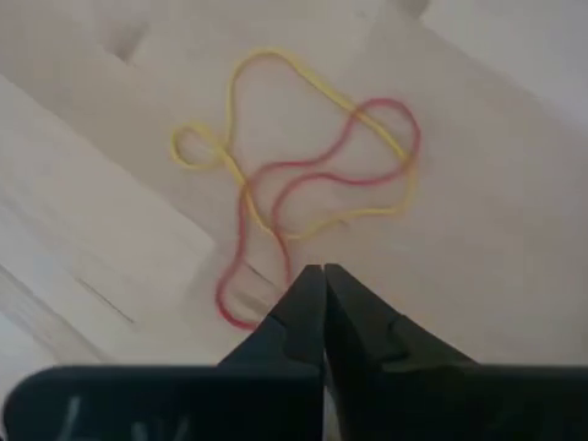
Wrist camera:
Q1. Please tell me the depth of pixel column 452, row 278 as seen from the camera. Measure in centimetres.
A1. The depth is 18.6 cm.

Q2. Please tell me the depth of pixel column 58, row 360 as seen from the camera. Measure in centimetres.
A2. The depth is 23.0 cm.

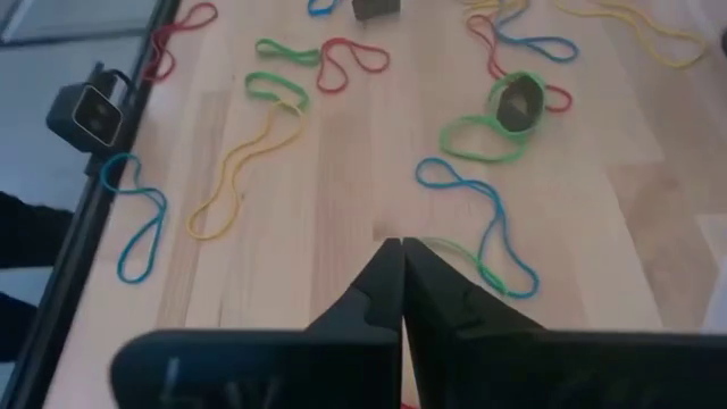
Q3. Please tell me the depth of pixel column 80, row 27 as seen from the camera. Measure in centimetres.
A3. The depth is 165.2 cm.

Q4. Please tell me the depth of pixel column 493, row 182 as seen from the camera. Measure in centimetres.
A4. The depth is 29.9 cm.

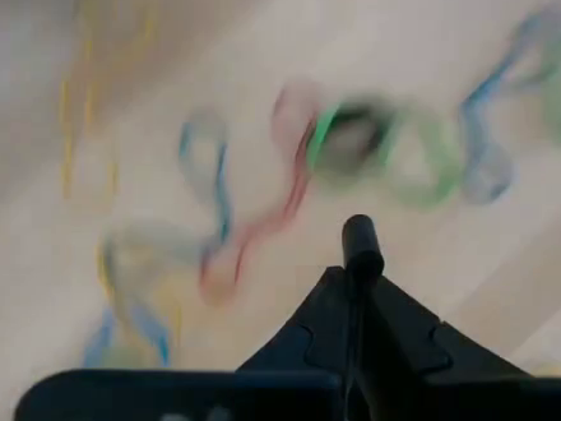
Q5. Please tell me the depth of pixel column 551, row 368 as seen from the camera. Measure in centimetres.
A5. The depth is 26.2 cm.

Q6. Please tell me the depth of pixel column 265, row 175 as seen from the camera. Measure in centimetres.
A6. The depth is 26.8 cm.

